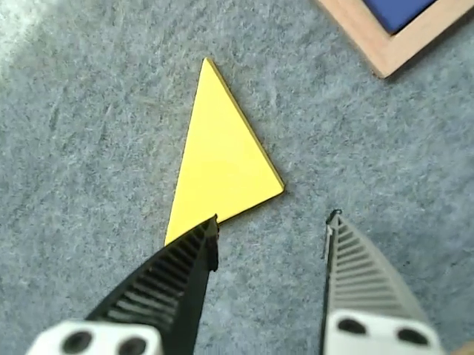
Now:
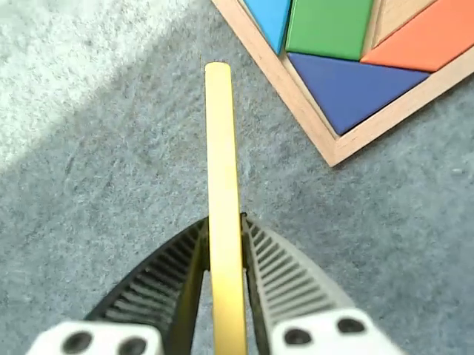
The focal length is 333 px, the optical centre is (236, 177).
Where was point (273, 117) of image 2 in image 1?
[302, 24]
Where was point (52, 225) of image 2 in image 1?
[43, 194]
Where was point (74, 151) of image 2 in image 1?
[58, 101]
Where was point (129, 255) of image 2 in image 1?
[136, 221]
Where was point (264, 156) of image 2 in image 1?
[293, 78]
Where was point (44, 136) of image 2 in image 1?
[20, 86]
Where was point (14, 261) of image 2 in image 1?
[4, 242]
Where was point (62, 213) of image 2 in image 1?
[52, 179]
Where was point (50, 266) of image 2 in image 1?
[47, 243]
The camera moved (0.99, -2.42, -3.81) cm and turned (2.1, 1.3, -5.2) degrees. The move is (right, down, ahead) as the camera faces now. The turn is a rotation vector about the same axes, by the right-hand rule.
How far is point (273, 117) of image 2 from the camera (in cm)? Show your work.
Same point in image 1: (302, 24)
Lens distortion: small
Without the rotation = (302, 24) rotated by (-2.1, -1.3, 5.2) degrees = (306, 45)
Parallax in y = 45 − 117 = -72 px
Pixels from centre = 45 − 177 = -132 px
Depth = (focal length × move down − pixels from centre × move ahead) / parallax = (333 × (-2.42) − (-132) × (-3.81)) / (-72) = (-805.86 − 502.92) / (-72) = -1308.78 / (-72) = 18.2 cm
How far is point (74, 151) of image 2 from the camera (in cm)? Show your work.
Same point in image 1: (58, 101)
Lens distortion: small
Without the rotation = (58, 101) rotated by (-2.1, -1.3, 5.2) degrees = (57, 97)
Parallax in y = 97 − 151 = -54 px
Pixels from centre = 97 − 177 = -80 px
Depth = (focal length × move down − pixels from centre × move ahead) / parallax = (333 × (-2.42) − (-80) × (-3.81)) / (-54) = (-805.86 − 304.8) / (-54) = -1110.66 / (-54) = 20.6 cm
